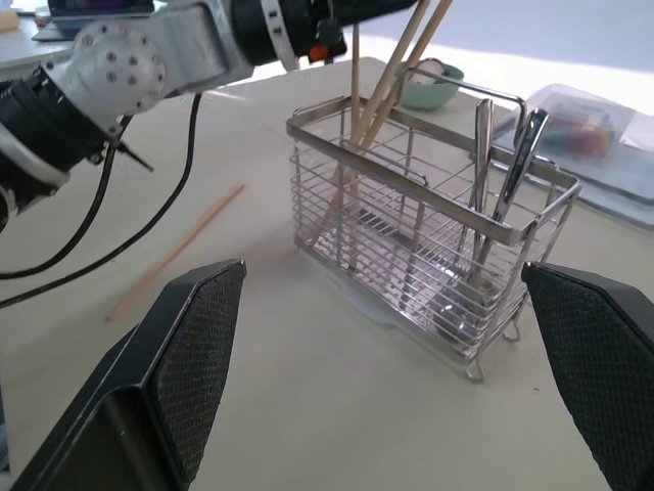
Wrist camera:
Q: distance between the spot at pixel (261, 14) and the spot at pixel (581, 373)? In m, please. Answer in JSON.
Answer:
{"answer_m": 0.265}
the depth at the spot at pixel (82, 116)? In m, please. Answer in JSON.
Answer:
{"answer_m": 0.263}
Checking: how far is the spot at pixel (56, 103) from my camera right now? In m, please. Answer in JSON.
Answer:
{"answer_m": 0.256}
